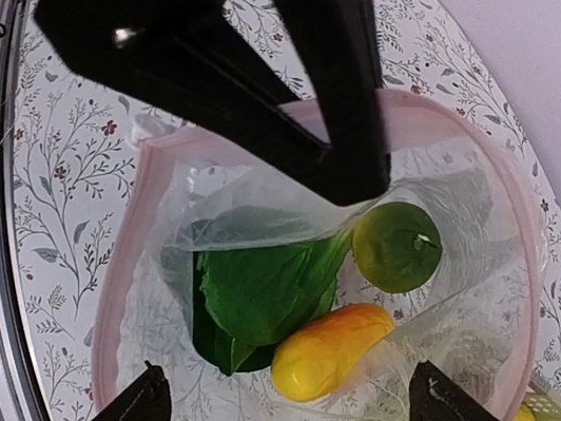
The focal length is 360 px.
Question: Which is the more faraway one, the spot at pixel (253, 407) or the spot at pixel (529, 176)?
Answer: the spot at pixel (529, 176)

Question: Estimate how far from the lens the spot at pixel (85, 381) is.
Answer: 29.1 centimetres

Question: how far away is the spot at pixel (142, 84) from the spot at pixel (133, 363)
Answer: 31.2 centimetres

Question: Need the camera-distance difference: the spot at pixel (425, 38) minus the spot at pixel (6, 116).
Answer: 12.1 centimetres

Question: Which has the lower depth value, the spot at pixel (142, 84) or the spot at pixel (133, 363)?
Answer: the spot at pixel (142, 84)

